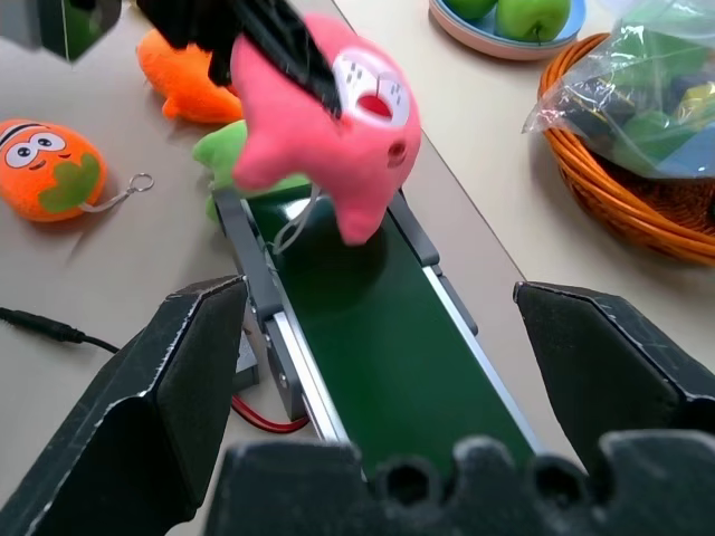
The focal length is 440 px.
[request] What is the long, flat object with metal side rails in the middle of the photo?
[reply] It is a small conveyor belt.
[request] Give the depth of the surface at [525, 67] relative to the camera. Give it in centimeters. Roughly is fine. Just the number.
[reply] 48
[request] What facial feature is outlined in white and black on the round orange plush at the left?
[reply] Big cartoon eyes
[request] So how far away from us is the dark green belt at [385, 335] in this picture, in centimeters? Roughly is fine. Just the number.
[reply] 23
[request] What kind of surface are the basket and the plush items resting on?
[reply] They are resting on a plain, light-coloured tabletop.
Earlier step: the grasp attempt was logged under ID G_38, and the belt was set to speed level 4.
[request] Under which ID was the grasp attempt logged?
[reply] G_38
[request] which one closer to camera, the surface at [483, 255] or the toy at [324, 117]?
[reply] toy at [324, 117]
